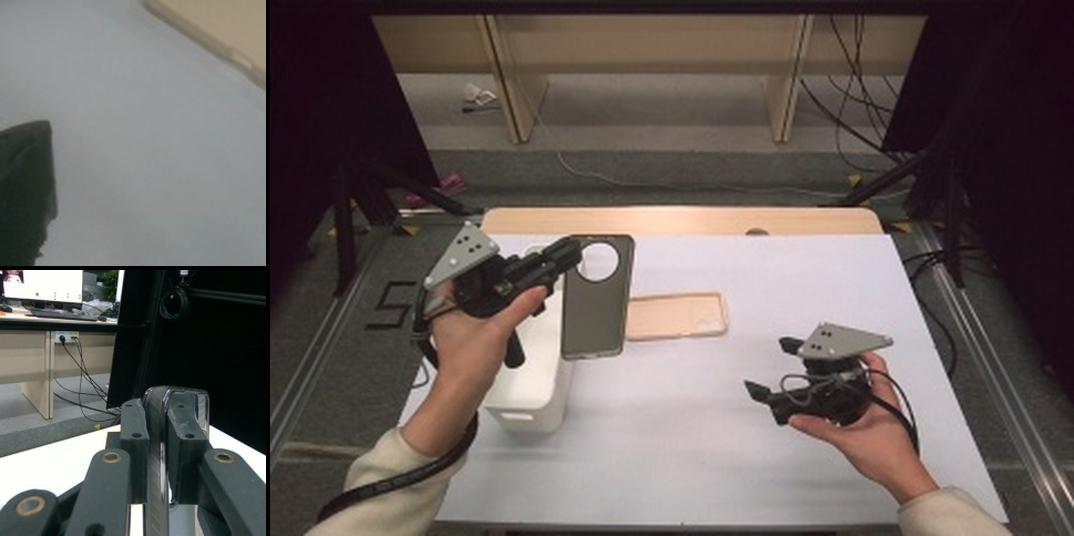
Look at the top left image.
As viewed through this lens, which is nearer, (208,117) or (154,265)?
(154,265)

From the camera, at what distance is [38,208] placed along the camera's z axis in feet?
0.30

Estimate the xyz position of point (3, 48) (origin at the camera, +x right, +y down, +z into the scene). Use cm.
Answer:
(-8.2, -5.4, 29.7)

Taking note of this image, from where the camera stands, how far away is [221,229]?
208 mm

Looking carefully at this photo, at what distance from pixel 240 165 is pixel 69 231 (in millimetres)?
89

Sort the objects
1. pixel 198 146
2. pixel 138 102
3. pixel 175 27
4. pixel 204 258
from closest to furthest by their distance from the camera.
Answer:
pixel 204 258 < pixel 198 146 < pixel 138 102 < pixel 175 27

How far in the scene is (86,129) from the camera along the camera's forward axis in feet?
0.82

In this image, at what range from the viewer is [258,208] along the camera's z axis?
213 millimetres

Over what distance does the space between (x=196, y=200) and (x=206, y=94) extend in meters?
0.07

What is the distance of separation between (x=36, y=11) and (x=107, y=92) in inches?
3.73

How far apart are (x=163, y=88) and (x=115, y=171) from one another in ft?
0.20

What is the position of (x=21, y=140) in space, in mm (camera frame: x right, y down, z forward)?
(-21, 1, 90)

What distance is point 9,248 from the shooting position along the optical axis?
8.0 centimetres

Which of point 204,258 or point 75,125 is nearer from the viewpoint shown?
point 204,258

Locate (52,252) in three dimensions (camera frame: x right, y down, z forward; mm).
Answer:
(-35, 53, 210)

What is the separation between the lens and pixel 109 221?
21.6 centimetres

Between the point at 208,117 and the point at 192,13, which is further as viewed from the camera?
the point at 192,13

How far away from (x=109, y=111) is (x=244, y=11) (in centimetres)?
12.3

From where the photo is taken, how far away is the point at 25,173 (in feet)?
0.28

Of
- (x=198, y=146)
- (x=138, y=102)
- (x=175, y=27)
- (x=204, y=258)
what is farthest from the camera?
(x=175, y=27)

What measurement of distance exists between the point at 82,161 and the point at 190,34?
11.5 centimetres

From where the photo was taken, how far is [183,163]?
0.23 metres

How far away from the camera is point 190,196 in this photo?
22.0cm
